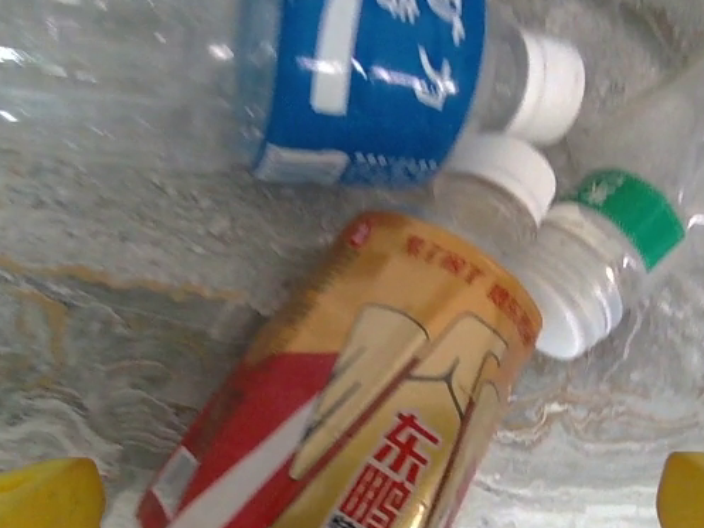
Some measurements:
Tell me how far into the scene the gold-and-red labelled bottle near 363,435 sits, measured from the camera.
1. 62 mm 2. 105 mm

2

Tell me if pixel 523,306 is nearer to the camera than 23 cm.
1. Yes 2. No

1

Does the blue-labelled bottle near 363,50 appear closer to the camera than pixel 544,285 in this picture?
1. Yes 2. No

1

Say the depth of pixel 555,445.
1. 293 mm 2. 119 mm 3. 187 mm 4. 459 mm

3

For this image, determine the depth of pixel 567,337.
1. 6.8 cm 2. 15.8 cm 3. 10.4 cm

2

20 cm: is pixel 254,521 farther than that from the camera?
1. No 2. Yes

1

